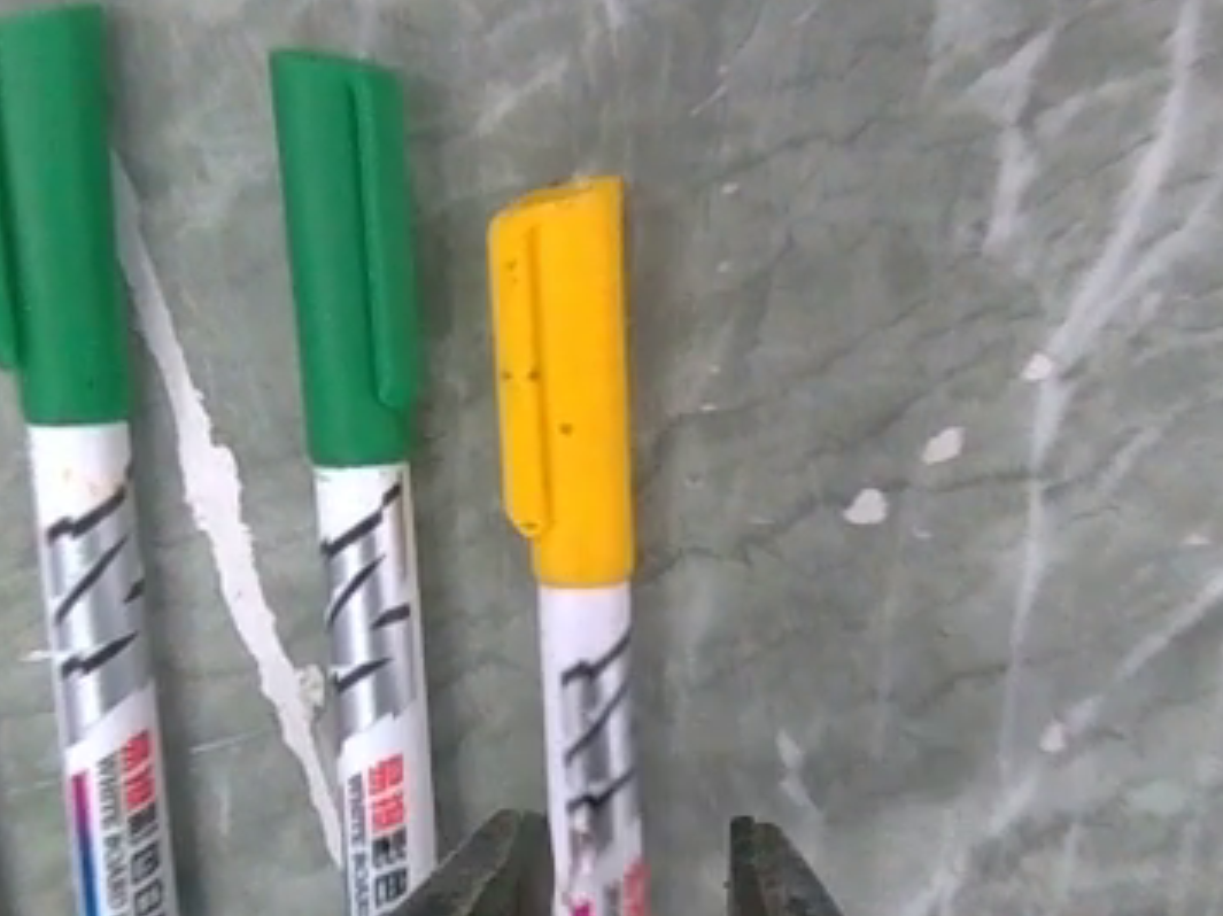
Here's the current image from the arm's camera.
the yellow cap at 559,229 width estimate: 1.3 centimeters
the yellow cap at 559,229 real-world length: 4.0 centimeters
